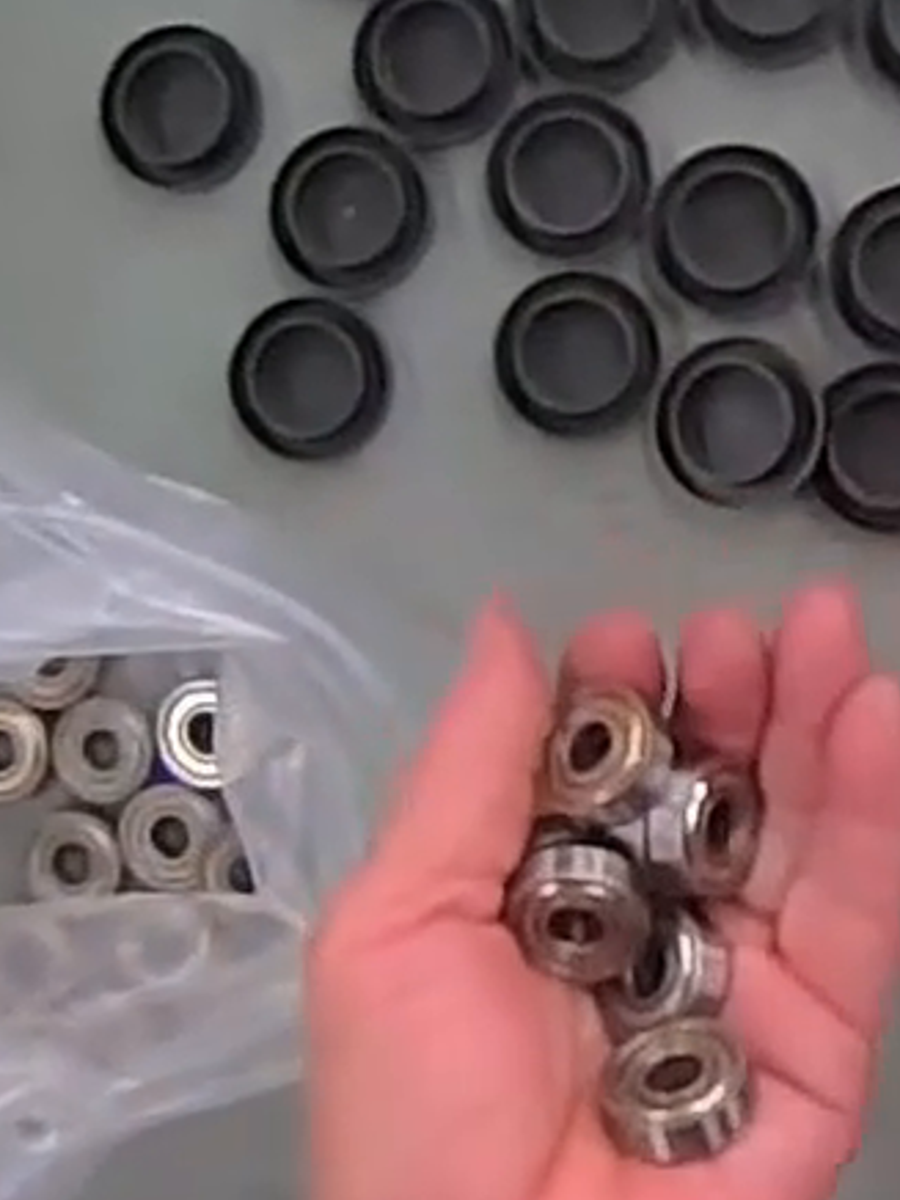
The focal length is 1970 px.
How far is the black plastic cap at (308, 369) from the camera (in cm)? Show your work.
Opposite edges: (308, 296), (308, 462)
Physical size ≈ 3.3 cm
Apparent size = 462 - 296 = 166 px
Depth = focal length · physical size / apparent size = 1970 · 3.3 / 166 = 39.2 cm
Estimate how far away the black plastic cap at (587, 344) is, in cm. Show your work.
Opposite edges: (493, 353), (661, 354)
Physical size ≈ 3.3 cm
Apparent size = √((661 - 493)² + (354 - 353)²) = 168 px
Depth = focal length · physical size / apparent size = 1970 · 3.3 / 168 = 38.7 cm
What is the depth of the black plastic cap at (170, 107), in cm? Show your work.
Opposite edges: (179, 24), (179, 190)
Physical size ≈ 3.3 cm
Apparent size = 190 - 24 = 166 px
Depth = focal length · physical size / apparent size = 1970 · 3.3 / 166 = 39.2 cm
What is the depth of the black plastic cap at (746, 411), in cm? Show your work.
Opposite edges: (736, 337), (736, 505)
Physical size ≈ 3.2 cm
Apparent size = 505 - 337 = 168 px
Depth = focal length · physical size / apparent size = 1970 · 3.2 / 168 = 37.5 cm
